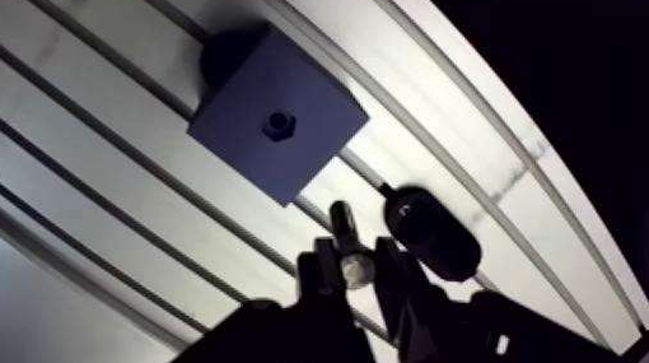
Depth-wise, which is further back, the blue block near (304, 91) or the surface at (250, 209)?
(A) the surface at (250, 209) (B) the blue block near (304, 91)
A
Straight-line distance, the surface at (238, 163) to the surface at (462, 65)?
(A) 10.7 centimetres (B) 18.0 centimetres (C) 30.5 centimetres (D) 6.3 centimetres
B
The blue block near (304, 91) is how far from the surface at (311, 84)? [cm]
0.5 centimetres
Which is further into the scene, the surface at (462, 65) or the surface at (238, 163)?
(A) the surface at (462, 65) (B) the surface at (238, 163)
A
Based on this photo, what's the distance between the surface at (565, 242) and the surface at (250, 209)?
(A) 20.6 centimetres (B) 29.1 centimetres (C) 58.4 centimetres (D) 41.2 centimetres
B
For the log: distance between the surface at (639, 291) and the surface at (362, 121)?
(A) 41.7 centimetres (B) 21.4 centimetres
A
